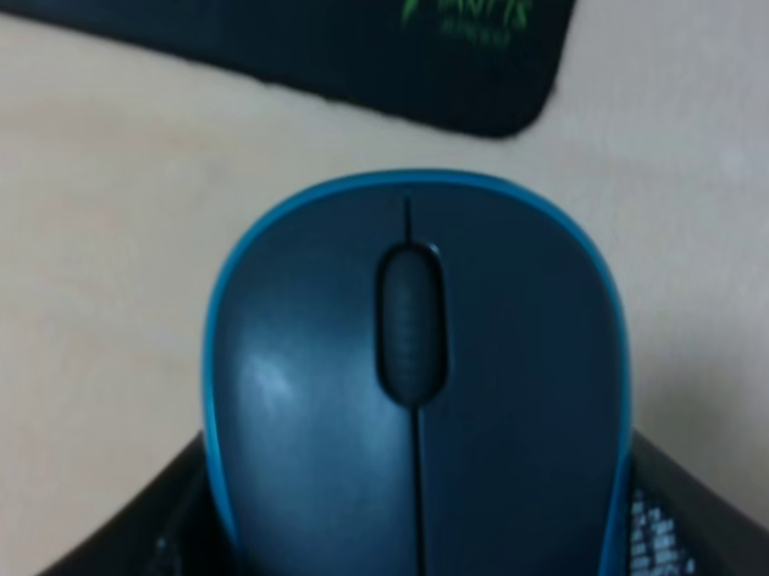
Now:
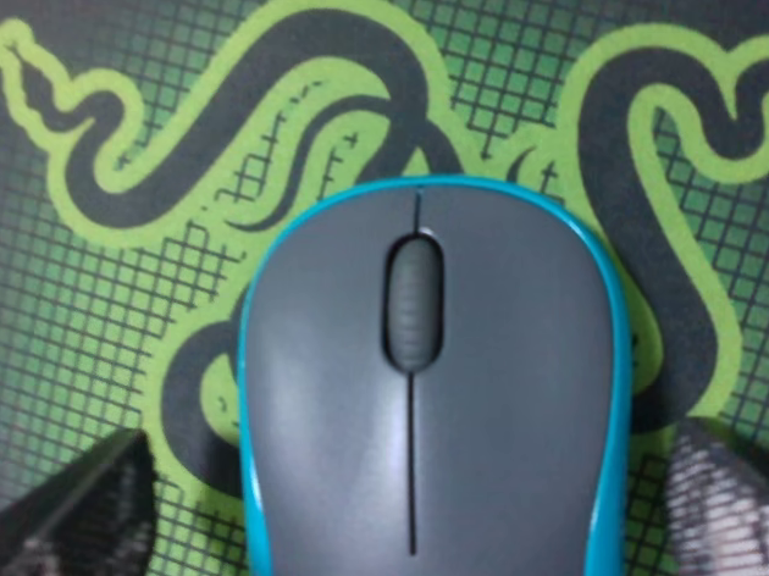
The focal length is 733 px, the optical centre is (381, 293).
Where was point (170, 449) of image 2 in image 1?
out of view
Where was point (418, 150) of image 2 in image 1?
out of view
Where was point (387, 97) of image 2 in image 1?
out of view
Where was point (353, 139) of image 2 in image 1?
out of view
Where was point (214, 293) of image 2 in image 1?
out of view
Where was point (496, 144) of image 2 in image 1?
out of view
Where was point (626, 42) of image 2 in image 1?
out of view
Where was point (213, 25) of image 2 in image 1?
out of view
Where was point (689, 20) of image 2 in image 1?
out of view
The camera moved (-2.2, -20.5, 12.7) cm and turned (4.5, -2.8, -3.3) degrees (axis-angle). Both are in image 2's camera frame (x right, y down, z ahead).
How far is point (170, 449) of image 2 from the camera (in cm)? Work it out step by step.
Same point in image 1: out of view, so can't triangulate
Depth by eye ~ 13.9 cm
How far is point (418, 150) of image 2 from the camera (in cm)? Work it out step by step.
Same point in image 1: out of view, so can't triangulate
Depth by eye ~ 12.7 cm
